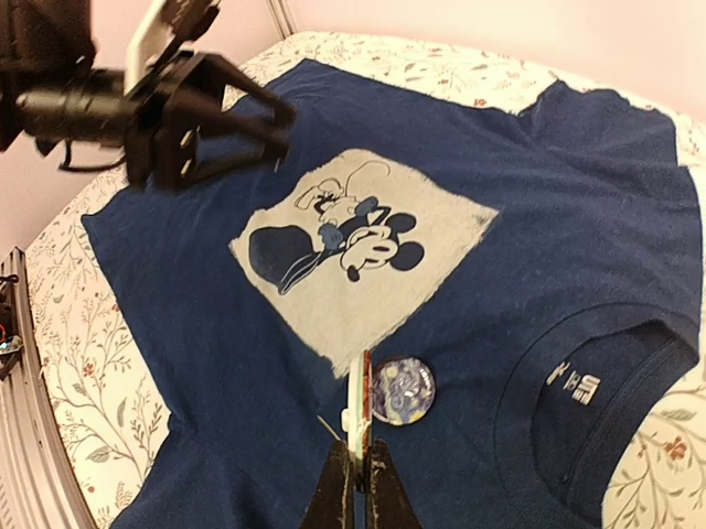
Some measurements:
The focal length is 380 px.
the thin round brooch seen at [357, 402]/pixel [514, 179] closer to camera = the thin round brooch seen at [357, 402]
depth to pixel [384, 69] = 486 millimetres
deeper object, pixel [236, 347] vs pixel [474, 82] = pixel [474, 82]
the thin round brooch seen at [357, 402] distance from pixel [76, 313] = 411 millimetres
